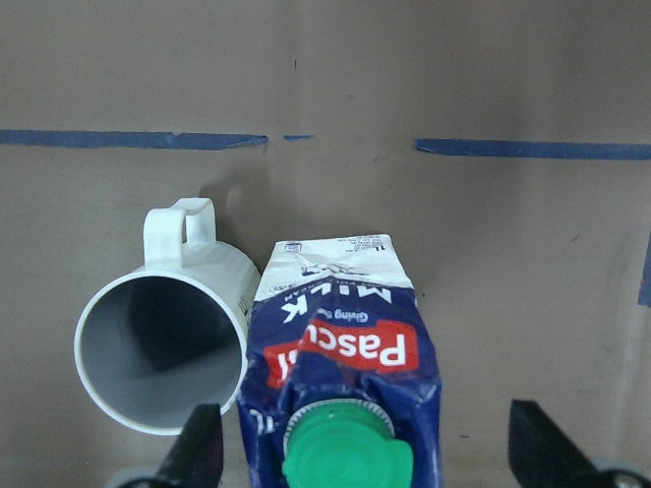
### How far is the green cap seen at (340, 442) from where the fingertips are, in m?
0.038 metres

